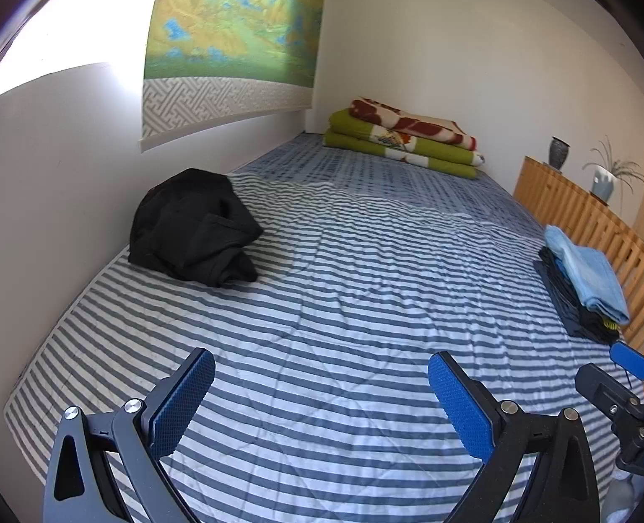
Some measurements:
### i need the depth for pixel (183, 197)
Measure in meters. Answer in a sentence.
In camera coordinates, pixel (183, 197) has a depth of 0.43 m.

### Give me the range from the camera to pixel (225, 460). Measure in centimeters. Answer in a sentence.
The z-distance from the camera to pixel (225, 460) is 19 cm.

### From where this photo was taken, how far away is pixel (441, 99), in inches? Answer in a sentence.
Pixel (441, 99) is at a depth of 51 in.

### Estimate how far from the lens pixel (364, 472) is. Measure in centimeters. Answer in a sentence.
The estimated depth of pixel (364, 472) from the camera is 20 cm.

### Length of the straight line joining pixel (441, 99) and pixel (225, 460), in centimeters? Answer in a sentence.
A string stretched from pixel (441, 99) to pixel (225, 460) would measure 187 cm.

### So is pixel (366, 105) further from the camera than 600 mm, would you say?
Yes.

